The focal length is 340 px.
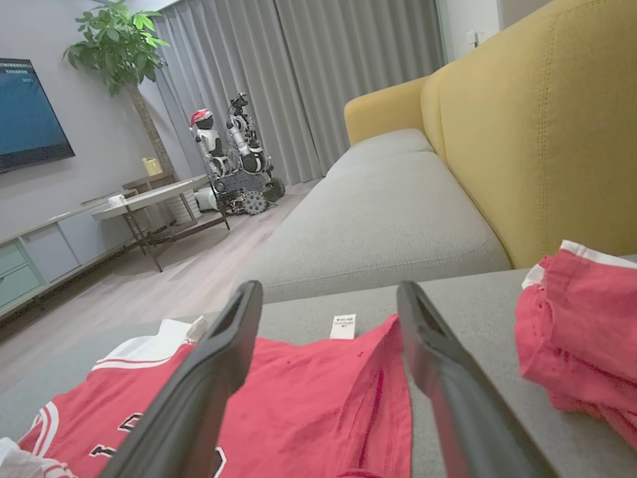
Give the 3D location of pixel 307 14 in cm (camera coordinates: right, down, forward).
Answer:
(-9.6, -208.2, 331.0)

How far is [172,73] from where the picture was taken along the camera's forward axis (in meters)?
3.767

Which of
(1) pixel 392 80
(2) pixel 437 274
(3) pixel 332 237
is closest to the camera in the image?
(2) pixel 437 274

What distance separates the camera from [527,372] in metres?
0.199

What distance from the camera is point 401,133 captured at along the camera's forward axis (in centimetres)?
243.7

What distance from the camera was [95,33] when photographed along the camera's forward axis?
2.895 m

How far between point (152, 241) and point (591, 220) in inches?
106.10

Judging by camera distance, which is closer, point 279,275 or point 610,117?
point 610,117

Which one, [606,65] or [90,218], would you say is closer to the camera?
[606,65]

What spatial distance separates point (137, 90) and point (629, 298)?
3.764m

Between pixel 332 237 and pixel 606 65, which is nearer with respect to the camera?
pixel 606 65

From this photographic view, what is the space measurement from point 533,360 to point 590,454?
66 mm

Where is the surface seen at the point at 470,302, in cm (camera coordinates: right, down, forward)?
(16.5, 6.9, 36.5)

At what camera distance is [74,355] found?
0.556m

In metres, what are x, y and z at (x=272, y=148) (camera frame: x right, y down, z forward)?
(-0.495, -0.973, 3.808)

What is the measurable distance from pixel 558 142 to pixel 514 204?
12.4 cm

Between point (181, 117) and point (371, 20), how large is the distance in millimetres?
2202

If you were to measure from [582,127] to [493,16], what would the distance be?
1501mm

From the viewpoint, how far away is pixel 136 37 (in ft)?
9.690

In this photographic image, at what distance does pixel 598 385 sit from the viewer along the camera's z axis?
181 mm

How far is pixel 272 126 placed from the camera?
3731 mm

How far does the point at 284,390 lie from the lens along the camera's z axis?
30.3cm

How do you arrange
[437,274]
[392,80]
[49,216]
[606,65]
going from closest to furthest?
1. [606,65]
2. [437,274]
3. [49,216]
4. [392,80]
